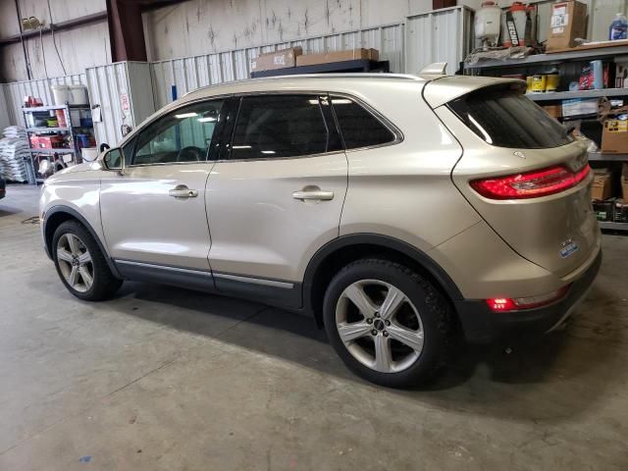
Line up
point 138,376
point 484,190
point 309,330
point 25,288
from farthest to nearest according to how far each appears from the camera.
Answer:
point 25,288 → point 309,330 → point 138,376 → point 484,190

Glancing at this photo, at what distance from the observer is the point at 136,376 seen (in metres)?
2.75

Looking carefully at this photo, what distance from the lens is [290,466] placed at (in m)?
1.99

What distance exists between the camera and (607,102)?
4.82 m

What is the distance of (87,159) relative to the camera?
972 cm

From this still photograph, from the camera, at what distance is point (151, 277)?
341 cm

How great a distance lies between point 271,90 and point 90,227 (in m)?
1.83

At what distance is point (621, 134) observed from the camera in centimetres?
475

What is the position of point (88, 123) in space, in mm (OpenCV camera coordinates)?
(-4811, -2400, 10297)

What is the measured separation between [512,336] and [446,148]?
0.88 m

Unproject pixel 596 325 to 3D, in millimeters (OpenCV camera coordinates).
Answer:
(1772, 564, 3027)

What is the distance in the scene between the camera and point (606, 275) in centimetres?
383

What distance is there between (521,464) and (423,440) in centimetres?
39

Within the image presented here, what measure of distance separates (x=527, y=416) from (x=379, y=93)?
167 centimetres

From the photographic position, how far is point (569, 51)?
4.79 metres

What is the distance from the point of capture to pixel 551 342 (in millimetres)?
2842

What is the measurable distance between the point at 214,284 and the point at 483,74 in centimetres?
436

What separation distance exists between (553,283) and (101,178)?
3.01 metres

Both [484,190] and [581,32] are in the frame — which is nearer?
[484,190]

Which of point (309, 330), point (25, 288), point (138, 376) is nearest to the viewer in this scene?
point (138, 376)

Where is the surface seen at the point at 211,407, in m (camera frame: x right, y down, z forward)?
(-0.51, 0.86, 2.42)

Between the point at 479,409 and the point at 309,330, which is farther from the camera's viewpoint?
the point at 309,330

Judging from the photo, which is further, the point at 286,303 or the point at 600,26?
the point at 600,26
